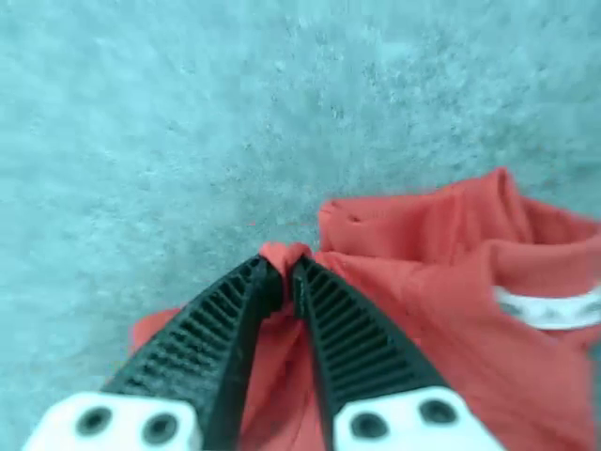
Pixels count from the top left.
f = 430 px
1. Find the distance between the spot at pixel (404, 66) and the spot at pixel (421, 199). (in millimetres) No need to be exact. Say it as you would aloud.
Sixty millimetres.
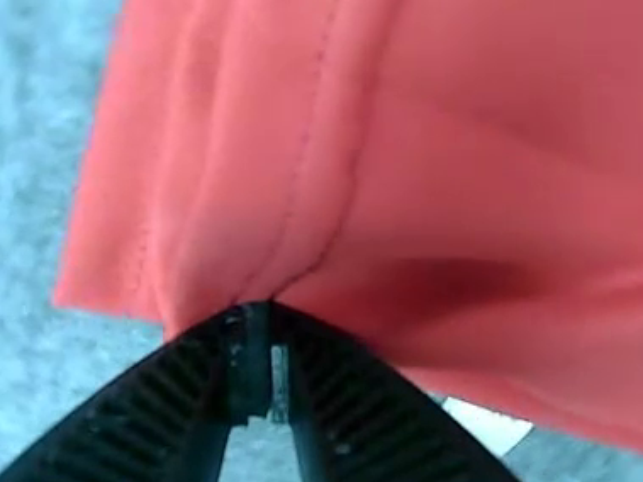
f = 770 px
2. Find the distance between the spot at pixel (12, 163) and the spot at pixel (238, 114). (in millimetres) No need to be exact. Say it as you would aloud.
Twenty-nine millimetres.
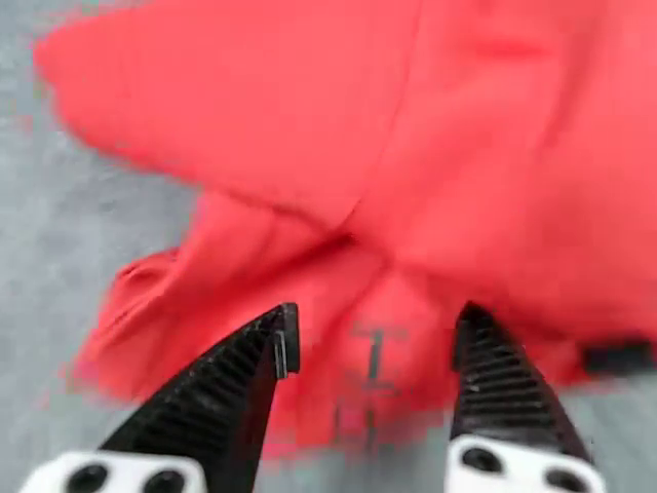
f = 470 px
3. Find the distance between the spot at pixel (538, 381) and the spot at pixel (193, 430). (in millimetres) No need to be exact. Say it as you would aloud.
Sixty-eight millimetres.
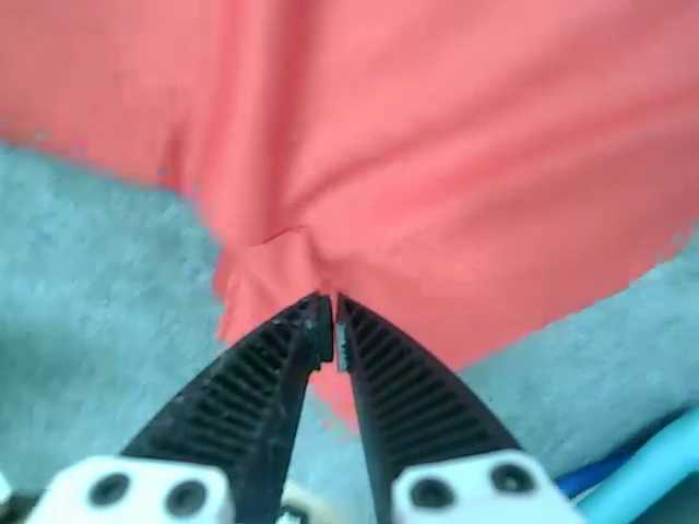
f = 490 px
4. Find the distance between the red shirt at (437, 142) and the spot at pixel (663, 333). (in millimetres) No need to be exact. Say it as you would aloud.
One hundred twenty-eight millimetres.
